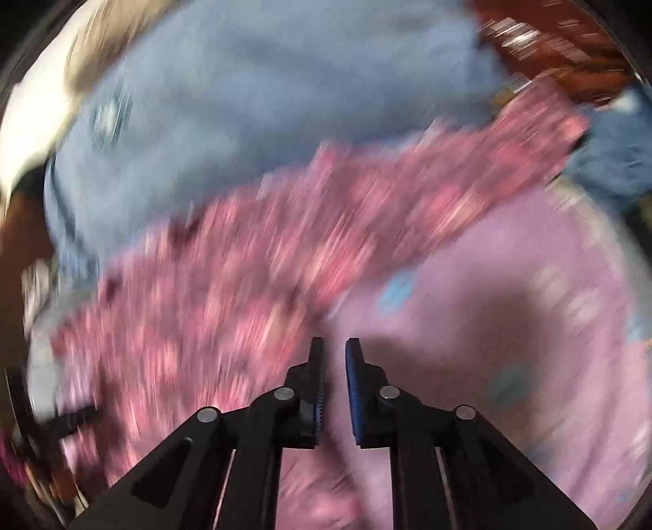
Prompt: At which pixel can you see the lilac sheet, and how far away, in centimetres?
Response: x=509, y=265, 10.3 cm

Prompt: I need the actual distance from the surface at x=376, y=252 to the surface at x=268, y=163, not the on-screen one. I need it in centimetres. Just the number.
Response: 23.9

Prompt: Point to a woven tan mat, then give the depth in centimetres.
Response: Woven tan mat not found

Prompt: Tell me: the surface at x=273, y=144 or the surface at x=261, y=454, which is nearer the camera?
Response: surface at x=261, y=454

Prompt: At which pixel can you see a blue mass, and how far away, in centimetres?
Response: x=245, y=102, 25.9 cm

